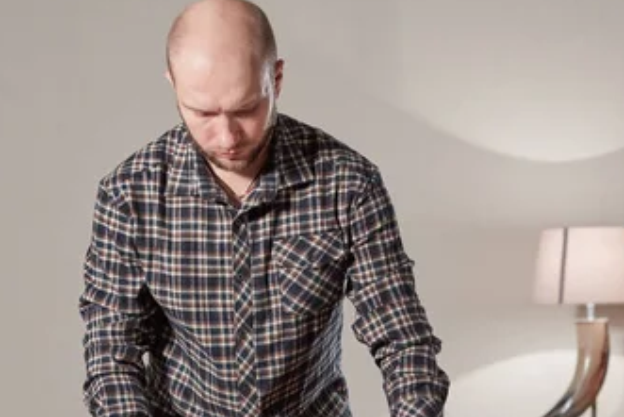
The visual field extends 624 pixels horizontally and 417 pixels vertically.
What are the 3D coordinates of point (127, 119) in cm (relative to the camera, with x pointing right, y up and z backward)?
(-58, 28, -447)

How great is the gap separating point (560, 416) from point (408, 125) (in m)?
1.01

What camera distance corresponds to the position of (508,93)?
14.9ft

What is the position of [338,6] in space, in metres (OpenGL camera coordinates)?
(0.08, 0.64, -4.52)

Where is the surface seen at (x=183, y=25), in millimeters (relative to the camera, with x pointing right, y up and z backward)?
(-177, 252, -1959)

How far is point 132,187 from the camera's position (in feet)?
6.98

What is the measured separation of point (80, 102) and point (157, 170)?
2403mm

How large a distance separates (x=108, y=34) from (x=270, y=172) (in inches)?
98.5

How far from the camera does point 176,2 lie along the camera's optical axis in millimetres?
4497

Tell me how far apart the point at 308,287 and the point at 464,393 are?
7.99 feet

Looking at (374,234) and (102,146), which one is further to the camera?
(102,146)

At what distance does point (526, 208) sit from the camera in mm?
4504

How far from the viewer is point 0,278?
174 inches

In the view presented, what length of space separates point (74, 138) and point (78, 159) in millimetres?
67

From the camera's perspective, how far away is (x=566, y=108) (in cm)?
454

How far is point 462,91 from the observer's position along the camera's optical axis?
14.8 ft

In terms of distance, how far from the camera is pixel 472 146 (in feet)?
14.8

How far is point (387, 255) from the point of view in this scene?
210 cm

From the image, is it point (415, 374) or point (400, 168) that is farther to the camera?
point (400, 168)

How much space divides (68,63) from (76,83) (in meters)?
0.07
